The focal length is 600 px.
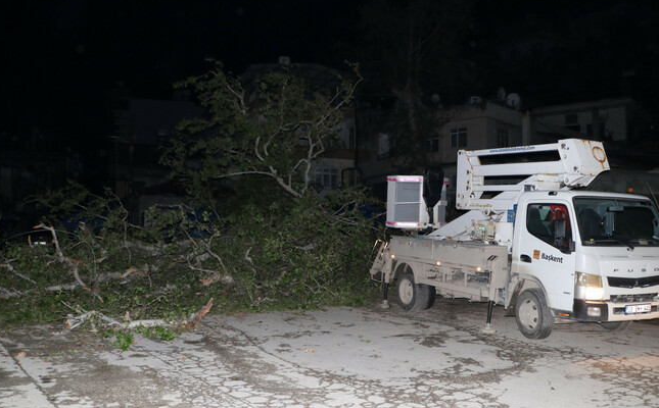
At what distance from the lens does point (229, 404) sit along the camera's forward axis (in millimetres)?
6107

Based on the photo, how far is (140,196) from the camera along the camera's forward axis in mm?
34573

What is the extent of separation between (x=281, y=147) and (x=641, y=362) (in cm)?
1051

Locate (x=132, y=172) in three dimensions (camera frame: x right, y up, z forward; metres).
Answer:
(-13.80, 2.18, 41.75)

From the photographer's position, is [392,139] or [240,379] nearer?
[240,379]

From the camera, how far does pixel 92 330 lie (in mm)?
9445

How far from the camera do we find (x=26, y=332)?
9768 millimetres

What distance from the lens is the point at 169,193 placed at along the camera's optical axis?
30.2m

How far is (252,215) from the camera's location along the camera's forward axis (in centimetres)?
1351

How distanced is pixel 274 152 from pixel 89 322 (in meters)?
7.69

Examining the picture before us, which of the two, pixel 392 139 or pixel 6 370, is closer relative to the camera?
pixel 6 370

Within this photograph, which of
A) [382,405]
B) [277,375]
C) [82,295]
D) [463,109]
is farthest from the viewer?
[463,109]

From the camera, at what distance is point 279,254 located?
41.4 feet

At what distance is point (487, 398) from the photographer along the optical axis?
6.32 m

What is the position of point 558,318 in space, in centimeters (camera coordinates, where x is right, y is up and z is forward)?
(344, -173, 894)

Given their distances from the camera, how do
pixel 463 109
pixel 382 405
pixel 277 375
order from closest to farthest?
pixel 382 405 < pixel 277 375 < pixel 463 109

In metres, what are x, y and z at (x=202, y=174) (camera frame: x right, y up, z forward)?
(-3.45, 0.79, 16.22)

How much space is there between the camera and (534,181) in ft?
33.4

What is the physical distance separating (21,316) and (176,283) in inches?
110

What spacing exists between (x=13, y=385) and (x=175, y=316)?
123 inches

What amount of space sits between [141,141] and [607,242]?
139 feet

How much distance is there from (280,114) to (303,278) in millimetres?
5049

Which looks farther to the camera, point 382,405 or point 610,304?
point 610,304
